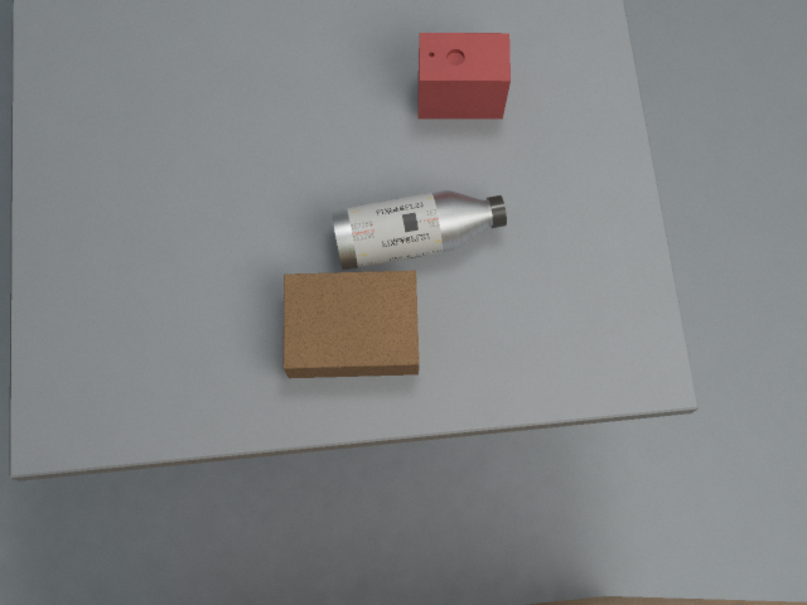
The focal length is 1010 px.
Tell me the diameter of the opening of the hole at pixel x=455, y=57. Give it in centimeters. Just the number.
1.7
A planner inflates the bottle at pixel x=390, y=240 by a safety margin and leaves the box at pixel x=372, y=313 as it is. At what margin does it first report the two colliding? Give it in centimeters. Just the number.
0.8
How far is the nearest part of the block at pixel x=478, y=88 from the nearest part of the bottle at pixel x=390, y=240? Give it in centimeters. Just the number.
9.0
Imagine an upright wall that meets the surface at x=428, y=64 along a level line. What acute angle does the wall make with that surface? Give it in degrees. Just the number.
90
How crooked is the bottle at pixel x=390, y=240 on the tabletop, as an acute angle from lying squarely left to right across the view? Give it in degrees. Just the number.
11
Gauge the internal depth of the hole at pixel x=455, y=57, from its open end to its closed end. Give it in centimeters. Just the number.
0.7
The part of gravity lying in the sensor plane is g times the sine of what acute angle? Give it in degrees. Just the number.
16
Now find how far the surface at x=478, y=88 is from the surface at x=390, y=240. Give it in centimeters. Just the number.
16.9
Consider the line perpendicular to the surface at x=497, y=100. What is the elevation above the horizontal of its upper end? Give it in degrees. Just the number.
0
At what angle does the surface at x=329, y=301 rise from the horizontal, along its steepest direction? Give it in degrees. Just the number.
0
